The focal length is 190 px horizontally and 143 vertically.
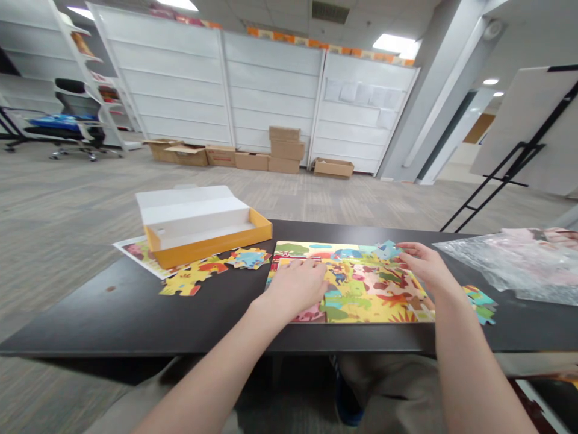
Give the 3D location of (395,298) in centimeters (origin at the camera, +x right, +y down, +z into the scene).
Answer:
(19.8, 20.1, 31.6)

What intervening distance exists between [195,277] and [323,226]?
1.295 metres

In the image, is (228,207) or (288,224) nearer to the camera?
(228,207)

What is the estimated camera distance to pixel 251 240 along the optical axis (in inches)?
17.67

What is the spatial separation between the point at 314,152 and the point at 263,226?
2.789 metres

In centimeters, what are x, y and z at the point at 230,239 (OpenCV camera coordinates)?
(-12.1, 6.3, 42.3)

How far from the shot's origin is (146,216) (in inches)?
18.51

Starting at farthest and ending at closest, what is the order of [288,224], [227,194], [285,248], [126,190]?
[126,190] → [288,224] → [227,194] → [285,248]

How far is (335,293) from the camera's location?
327 millimetres

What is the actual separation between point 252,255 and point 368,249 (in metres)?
0.278

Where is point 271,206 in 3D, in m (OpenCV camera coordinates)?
(-0.154, -0.132, 1.800)

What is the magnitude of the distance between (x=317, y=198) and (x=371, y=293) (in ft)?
5.817

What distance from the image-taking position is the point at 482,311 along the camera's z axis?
28.9 centimetres

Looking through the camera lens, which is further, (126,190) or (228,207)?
(126,190)

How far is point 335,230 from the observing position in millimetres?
1594

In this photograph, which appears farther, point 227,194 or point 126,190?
point 126,190

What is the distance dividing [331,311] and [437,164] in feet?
11.769

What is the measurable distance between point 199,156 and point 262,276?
2.841 meters

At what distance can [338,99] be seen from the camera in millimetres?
2329

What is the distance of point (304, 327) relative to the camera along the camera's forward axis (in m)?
0.280

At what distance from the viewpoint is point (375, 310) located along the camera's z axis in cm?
29.1

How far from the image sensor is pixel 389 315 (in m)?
0.282

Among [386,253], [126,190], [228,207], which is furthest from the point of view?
[126,190]
